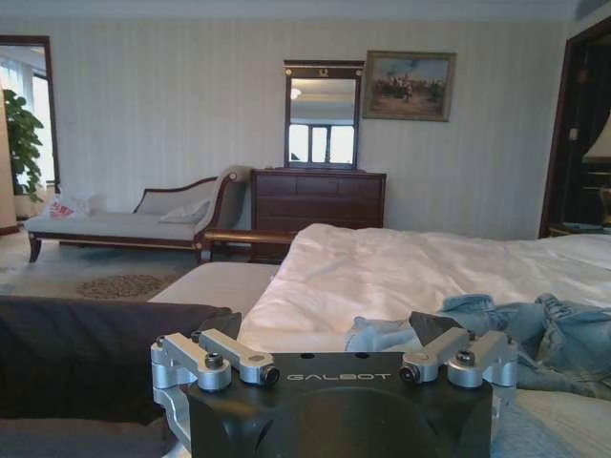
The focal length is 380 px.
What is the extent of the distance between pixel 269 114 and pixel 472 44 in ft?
6.454

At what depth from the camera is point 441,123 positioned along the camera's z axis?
3543 mm

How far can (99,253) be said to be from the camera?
367.0 centimetres

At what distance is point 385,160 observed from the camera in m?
3.632

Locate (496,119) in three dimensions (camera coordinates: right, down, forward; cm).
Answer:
(177.0, -106.5, 350.2)

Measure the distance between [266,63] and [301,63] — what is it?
341mm

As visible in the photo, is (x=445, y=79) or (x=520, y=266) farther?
(x=445, y=79)

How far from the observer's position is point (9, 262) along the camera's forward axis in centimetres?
323.0

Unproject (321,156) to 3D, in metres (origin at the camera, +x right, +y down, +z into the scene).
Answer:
(0.133, -0.739, 3.636)

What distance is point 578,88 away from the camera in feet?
10.737

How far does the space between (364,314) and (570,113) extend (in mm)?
3631

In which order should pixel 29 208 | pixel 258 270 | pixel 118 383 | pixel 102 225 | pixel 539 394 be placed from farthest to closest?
pixel 29 208
pixel 102 225
pixel 258 270
pixel 118 383
pixel 539 394

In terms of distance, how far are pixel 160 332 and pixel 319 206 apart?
2684mm

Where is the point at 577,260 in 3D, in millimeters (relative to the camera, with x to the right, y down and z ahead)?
(960, 98, 1331)

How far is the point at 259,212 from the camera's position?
3.306 metres

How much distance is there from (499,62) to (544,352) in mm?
3678

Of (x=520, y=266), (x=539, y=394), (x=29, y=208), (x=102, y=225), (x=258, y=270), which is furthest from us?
(x=29, y=208)

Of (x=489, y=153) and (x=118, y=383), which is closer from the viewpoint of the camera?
(x=118, y=383)

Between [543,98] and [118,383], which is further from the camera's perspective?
[543,98]

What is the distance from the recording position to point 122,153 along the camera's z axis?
12.429 feet

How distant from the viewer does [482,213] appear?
3.649 meters

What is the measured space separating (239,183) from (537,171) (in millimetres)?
2794

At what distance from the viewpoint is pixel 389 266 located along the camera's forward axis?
1.085 metres
